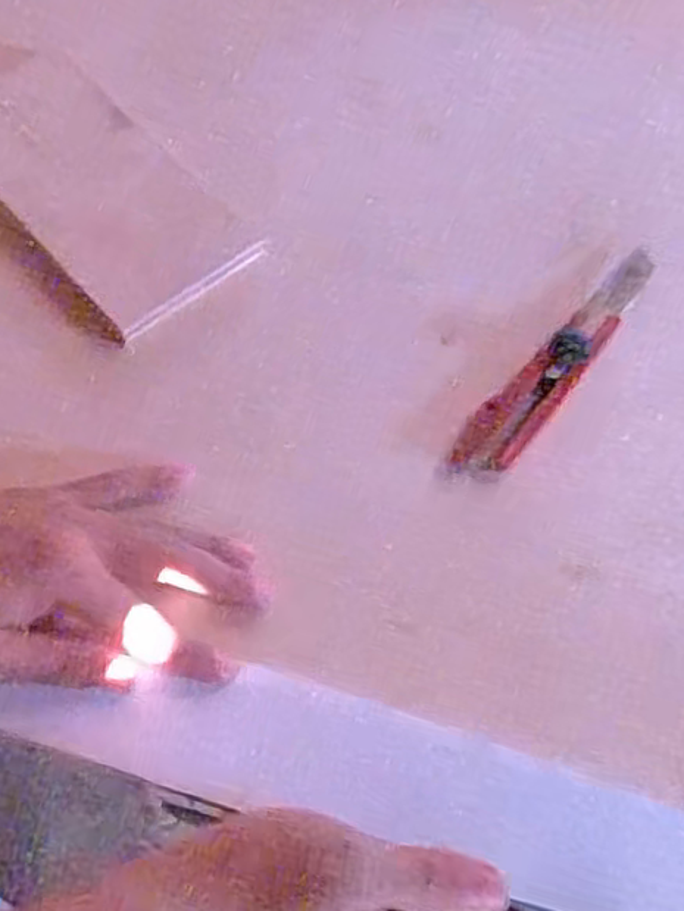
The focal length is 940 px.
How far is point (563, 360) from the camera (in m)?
0.51
